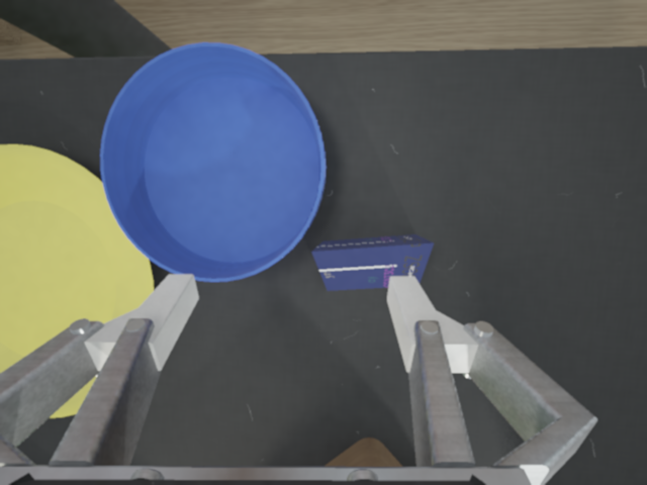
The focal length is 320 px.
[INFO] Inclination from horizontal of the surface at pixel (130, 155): 78 deg
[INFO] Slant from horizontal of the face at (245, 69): 78 deg
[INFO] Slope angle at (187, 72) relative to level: 79 deg
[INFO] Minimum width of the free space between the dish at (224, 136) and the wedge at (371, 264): 0.3 inches
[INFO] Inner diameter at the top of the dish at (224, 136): 4.2 inches
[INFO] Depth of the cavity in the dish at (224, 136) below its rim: 1.0 inches
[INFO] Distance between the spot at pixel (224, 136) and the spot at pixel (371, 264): 4.1 inches
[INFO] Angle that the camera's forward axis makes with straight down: 9 deg
